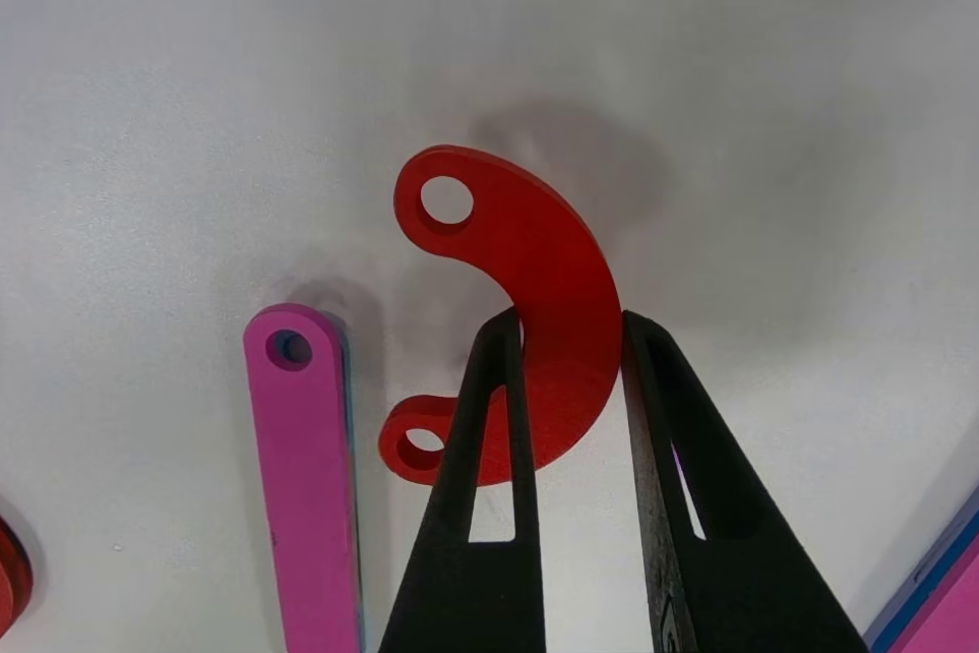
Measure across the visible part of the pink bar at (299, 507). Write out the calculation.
Real size: about 2.2 cm
Edge pixels: (266, 510), (355, 504)
Size in pixels = sqrt((355 - 266)^2 + (510 - 504)^2) = 89 px
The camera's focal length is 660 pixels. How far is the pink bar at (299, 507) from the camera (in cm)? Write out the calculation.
Depth = focal length * real size / size in pixels = 660 * 2.2 / 89 = 16.3 cm
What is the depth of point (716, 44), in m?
0.118
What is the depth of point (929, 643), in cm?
17.2
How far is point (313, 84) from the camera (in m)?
0.124
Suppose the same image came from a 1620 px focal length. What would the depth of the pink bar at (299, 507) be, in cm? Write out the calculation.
Depth = focal length * real size / size in pixels = 1620 * 2.2 / 89 = 40.0 cm
